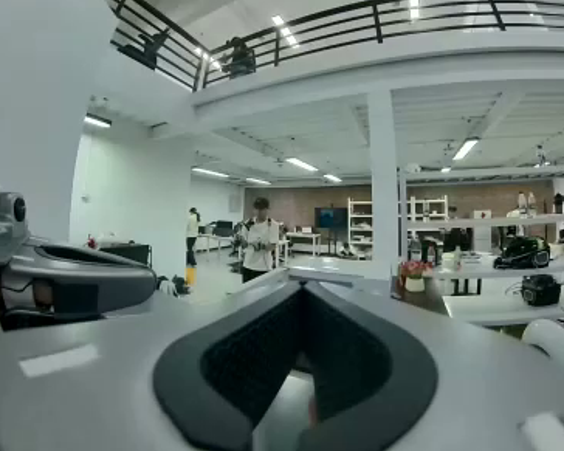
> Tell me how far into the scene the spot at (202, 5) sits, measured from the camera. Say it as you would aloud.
Nine feet
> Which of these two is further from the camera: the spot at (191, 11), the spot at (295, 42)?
The spot at (191, 11)
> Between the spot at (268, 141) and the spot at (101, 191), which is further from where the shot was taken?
The spot at (268, 141)
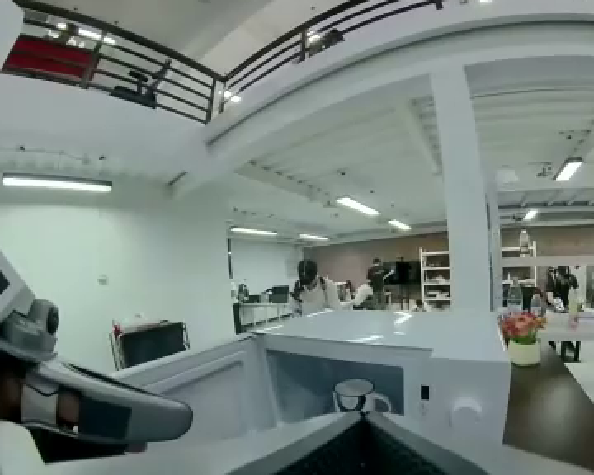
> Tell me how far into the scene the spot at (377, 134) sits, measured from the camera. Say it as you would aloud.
Eight feet
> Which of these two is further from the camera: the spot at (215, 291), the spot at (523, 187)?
The spot at (215, 291)
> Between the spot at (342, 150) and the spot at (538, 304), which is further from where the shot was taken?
The spot at (342, 150)
